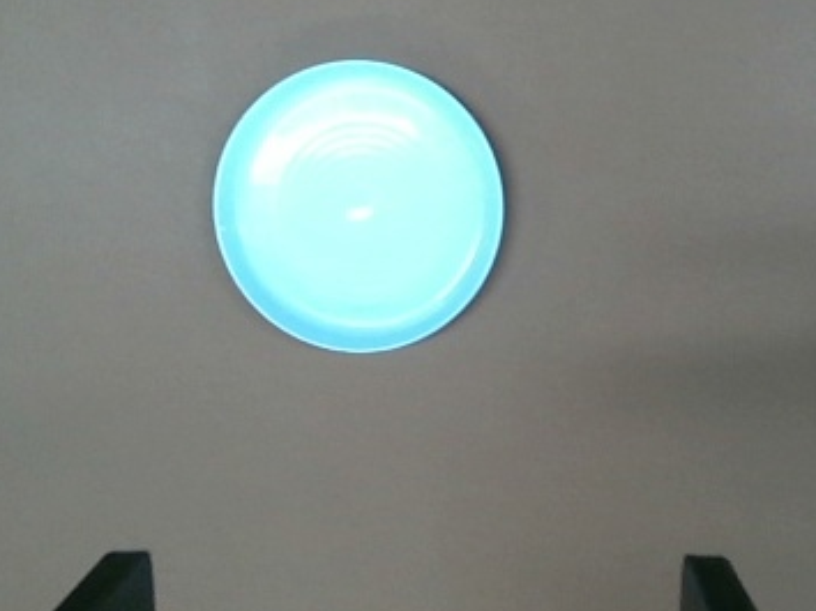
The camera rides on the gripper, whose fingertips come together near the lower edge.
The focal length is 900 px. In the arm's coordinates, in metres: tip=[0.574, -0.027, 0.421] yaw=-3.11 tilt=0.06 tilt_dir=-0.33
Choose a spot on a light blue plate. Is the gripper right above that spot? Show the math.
Light blue plate: at (360, 201)
Where the gripper would land: (492, 317)
Offset right in the picture: about -0.083 m
Offset up in the picture: about 0.078 m
Picture right, in the arm's axes = (cos(yaw), sin(yaw)) = (cos(-3.11), sin(-3.11)) = (-1.000, -0.032)
Picture up, in the arm's axes = (-sin(yaw), cos(yaw)) = (0.032, -1.000)
Move = offset right * picture right + offset up * picture up = -0.083 * (-1.000, -0.032) + 0.078 * (0.032, -1.000) = (0.085, -0.075) m
New position = tip + move = (0.574, -0.027) + (0.085, -0.075) = (0.659, -0.102) m
Length of the move = sqrt(0.085^2 + (-0.075)^2) = 0.113 m
Lined up (within 0.02 m)? 0.113 >= 0.02, so no
